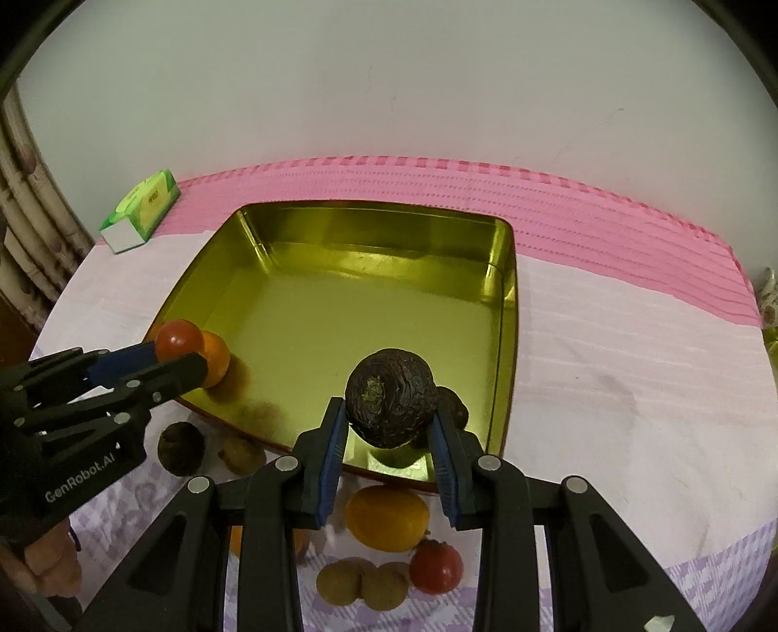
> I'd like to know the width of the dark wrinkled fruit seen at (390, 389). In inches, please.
1.3
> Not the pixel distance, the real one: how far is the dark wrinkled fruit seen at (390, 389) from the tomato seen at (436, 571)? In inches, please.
3.7
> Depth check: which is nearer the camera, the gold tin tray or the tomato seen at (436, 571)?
tomato
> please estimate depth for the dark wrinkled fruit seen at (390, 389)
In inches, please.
4.1
